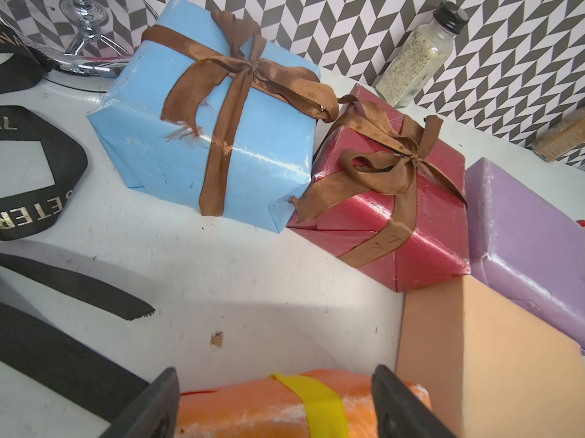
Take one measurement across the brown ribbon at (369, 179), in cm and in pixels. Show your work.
Physical size ≈ 13.8 cm
Edge pixels: (312, 218), (438, 135)
Size in the image = √((438 − 312)² + (218 − 135)²) = 151 px
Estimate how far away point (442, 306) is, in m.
0.203
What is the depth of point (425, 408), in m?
0.069
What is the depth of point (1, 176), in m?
0.184
